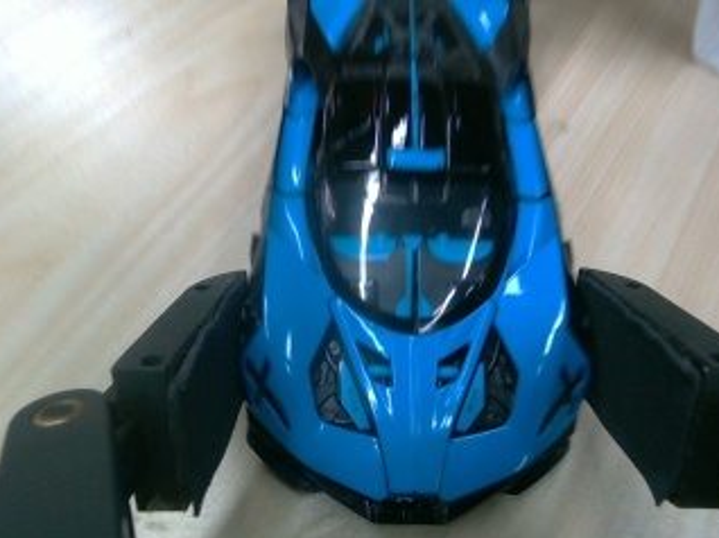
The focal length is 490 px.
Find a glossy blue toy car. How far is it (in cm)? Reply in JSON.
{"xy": [414, 360], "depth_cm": 9.2}
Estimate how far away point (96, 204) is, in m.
0.134
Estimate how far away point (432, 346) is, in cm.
9.3
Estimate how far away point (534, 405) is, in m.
0.089
